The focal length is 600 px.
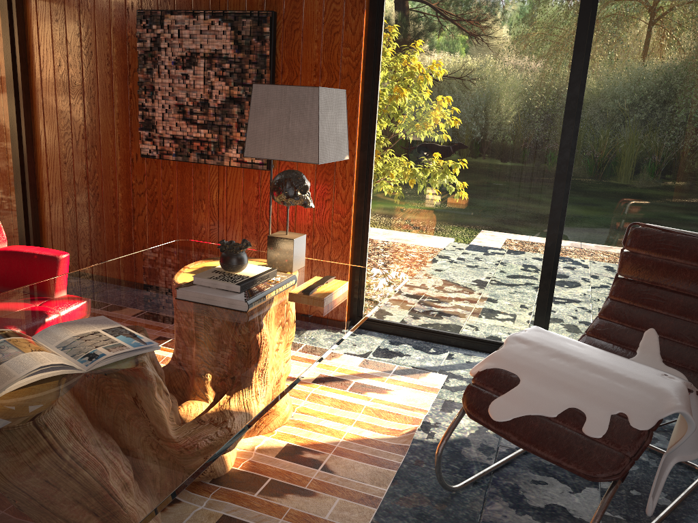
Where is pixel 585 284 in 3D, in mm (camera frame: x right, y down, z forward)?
(1254, 124, 3200)

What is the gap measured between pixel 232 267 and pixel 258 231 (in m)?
1.57

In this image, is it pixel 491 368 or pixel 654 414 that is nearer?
pixel 654 414

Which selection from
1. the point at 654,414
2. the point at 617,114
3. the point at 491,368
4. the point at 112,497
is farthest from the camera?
the point at 617,114

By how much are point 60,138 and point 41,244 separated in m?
0.81

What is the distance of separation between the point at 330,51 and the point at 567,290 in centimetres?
182

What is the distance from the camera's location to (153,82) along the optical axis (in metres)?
3.66

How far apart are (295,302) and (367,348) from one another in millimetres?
1351

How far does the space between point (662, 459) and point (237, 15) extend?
2947 mm

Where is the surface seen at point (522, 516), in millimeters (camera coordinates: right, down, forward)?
(587, 863, 2044)

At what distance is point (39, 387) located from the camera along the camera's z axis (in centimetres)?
141

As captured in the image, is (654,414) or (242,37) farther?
(242,37)

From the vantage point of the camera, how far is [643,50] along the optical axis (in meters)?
2.88

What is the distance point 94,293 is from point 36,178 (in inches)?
103

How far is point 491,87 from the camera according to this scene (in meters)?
3.11

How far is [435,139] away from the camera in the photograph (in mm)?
3269

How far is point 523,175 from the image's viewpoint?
124 inches

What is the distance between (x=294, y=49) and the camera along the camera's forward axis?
11.0ft

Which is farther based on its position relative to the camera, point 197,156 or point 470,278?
point 197,156

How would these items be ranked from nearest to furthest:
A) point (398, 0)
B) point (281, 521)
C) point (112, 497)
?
point (112, 497)
point (281, 521)
point (398, 0)

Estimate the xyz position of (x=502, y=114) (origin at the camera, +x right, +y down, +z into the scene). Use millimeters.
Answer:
(793, -761, 3119)

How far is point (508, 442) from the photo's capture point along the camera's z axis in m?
2.49

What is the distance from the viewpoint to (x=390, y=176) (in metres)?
3.40
